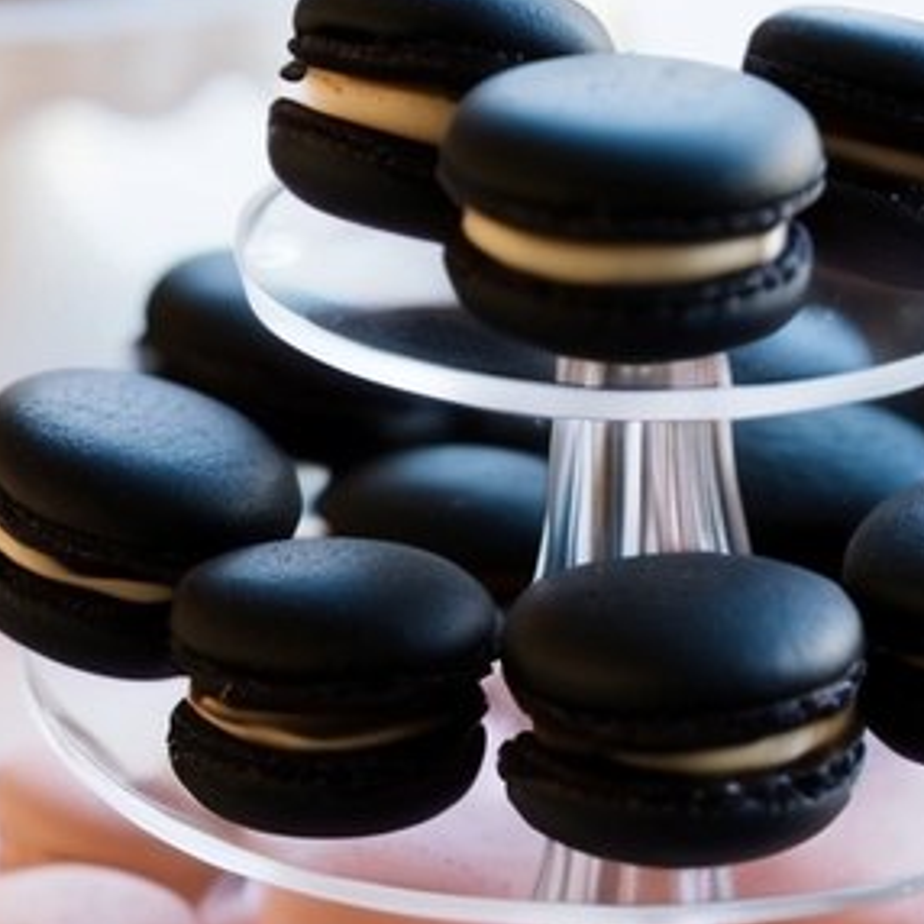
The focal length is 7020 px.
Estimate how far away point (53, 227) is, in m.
1.379
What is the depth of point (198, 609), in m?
0.847
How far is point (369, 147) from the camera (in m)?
0.853
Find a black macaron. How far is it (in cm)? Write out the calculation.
Location: (628, 208)
Edges: (447, 201), (809, 208)
Apparent size = √((809 − 447)² + (208 − 201)²) = 362 px
Actual size ≈ 4.2 cm
Distance from the camera = focal length × actual size / apparent size = 7020 × 4.2 / 362 = 81.4 cm
